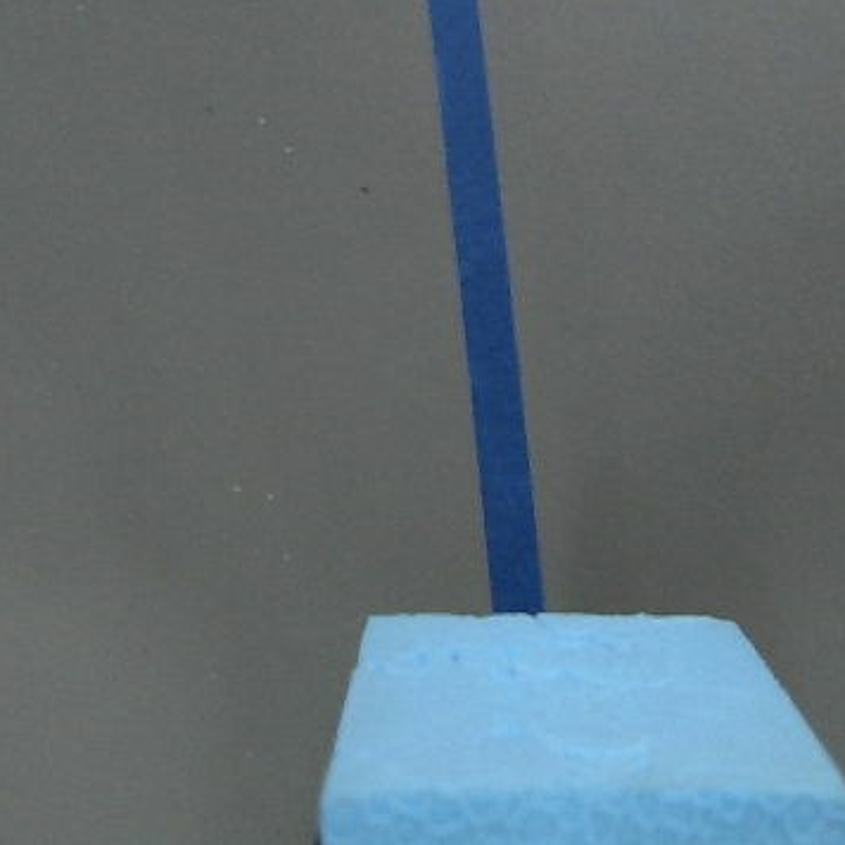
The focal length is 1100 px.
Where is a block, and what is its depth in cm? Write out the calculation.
Location: (499, 732)
Edge pixels: (338, 733), (812, 733)
Apparent span = 812 - 338 = 474 px
Real span ≈ 4.7 cm
Distance from the camera = focal length × real span / apparent span = 1100 × 4.7 / 474 = 10.9 cm
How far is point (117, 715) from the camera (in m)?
0.22
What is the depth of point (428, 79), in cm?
21.9
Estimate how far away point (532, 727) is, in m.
0.11
